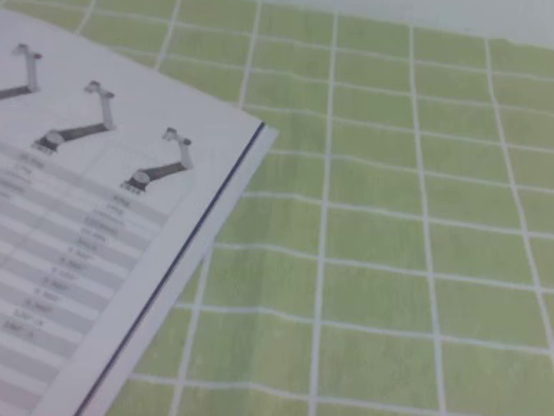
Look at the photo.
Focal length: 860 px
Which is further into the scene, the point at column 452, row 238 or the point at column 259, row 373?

the point at column 452, row 238

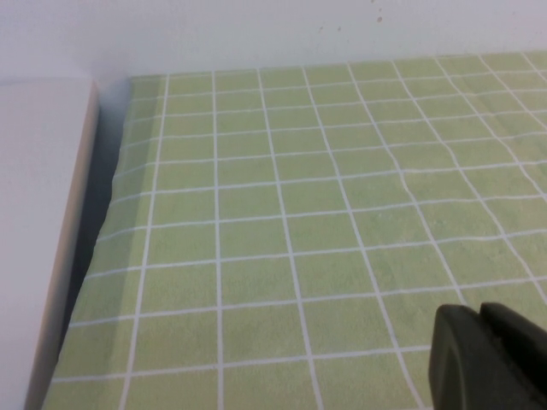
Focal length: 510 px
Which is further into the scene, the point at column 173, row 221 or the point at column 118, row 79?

the point at column 118, row 79

